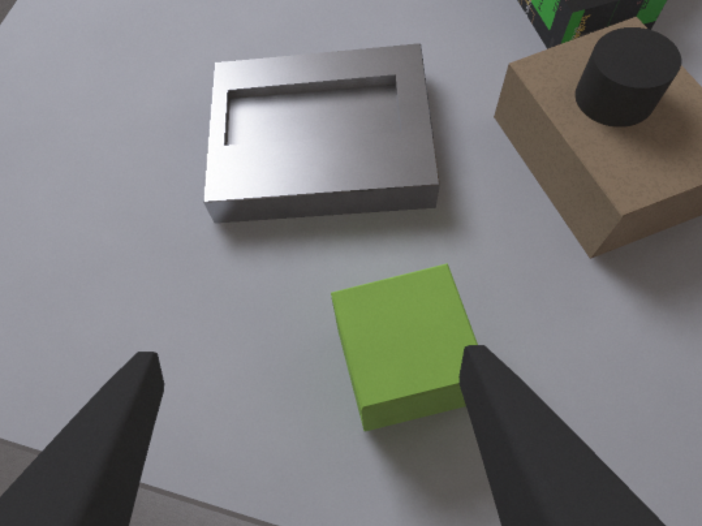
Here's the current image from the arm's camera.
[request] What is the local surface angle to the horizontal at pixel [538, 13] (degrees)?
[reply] ~90°
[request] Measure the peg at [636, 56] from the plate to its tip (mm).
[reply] ~21 mm
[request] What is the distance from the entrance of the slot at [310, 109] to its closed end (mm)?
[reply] ~6 mm
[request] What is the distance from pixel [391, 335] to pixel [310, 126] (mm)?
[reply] ~122 mm
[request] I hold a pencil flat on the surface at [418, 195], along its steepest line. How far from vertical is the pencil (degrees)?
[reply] ~0°
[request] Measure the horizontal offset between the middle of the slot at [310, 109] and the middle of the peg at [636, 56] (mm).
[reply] ~126 mm
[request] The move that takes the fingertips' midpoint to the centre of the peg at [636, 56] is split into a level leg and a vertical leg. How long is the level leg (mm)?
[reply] ~172 mm
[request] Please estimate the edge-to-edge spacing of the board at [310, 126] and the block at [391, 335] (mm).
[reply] ~48 mm
